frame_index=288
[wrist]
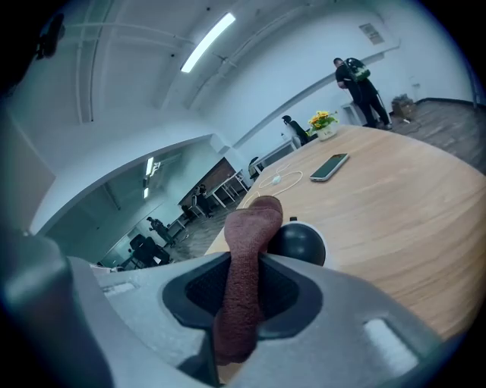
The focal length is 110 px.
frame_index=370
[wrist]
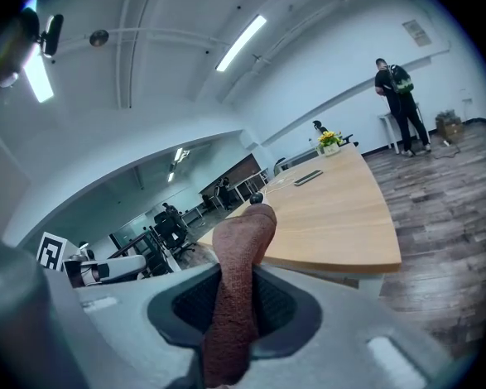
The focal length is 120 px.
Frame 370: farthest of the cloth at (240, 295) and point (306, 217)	point (306, 217)
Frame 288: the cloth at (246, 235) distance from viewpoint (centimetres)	10
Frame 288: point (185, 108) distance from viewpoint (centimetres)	257
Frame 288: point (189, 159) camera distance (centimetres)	416
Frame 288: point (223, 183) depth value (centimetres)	364
